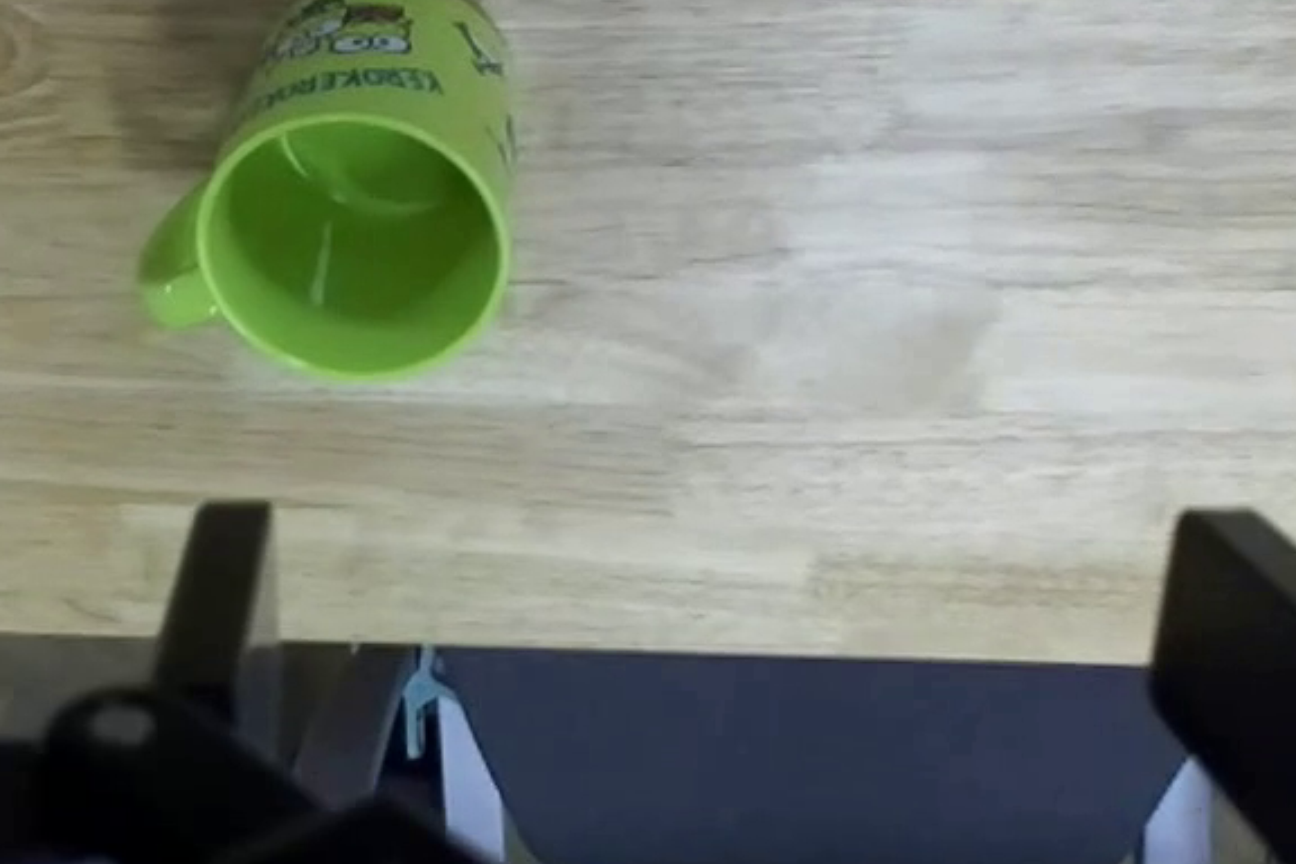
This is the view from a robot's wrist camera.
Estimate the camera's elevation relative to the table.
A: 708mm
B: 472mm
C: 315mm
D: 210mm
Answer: B: 472mm
